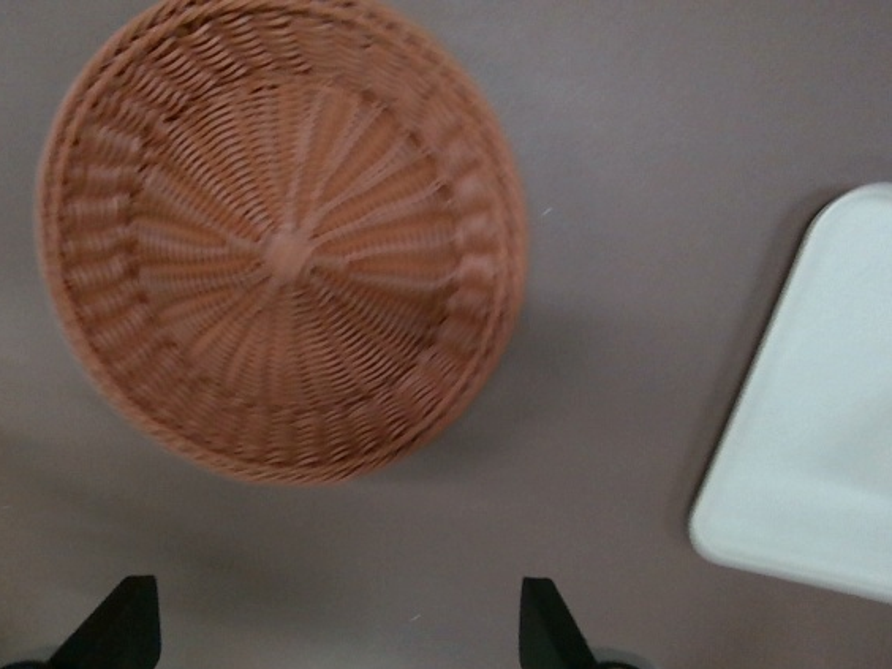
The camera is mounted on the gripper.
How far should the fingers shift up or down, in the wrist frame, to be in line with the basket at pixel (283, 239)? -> Up: 108 mm.
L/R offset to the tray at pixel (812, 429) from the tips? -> Right: 302 mm.
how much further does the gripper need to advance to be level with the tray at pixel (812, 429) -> 252 mm.
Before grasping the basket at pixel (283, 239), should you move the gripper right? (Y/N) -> N.
